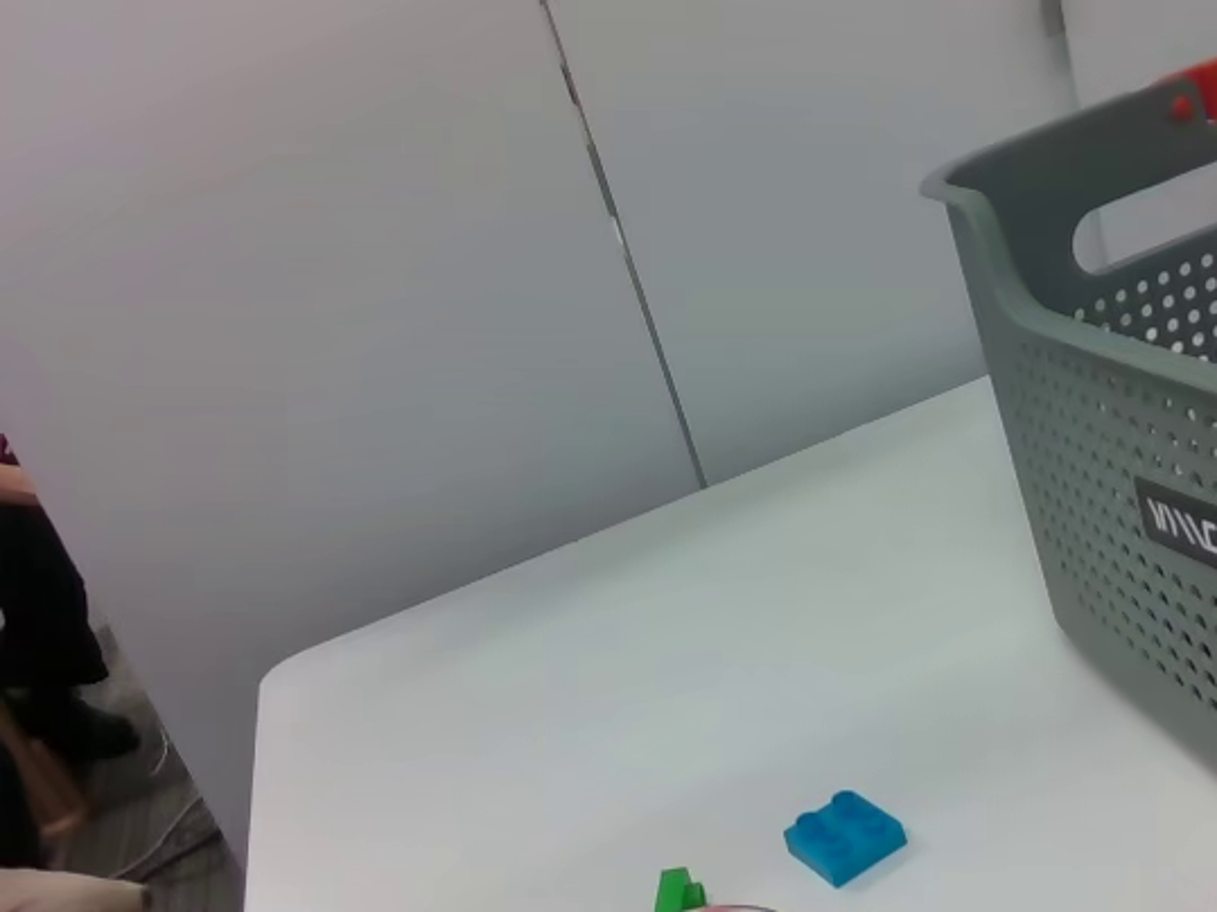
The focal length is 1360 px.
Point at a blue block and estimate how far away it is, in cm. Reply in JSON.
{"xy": [841, 840], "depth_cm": 48.7}
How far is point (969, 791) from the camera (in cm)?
50.8
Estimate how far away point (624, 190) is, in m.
0.844
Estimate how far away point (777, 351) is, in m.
0.905
